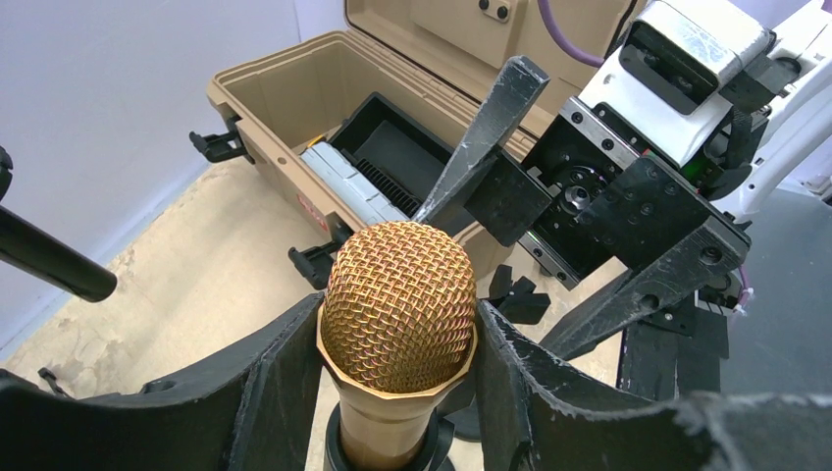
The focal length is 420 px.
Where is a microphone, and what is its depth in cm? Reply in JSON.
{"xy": [396, 334], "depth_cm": 10.9}
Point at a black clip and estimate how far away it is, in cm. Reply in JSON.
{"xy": [212, 144], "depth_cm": 56.0}
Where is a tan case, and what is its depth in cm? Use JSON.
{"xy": [420, 51], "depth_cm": 59.8}
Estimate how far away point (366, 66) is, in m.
0.651
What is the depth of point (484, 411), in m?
0.121
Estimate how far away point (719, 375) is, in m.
0.507
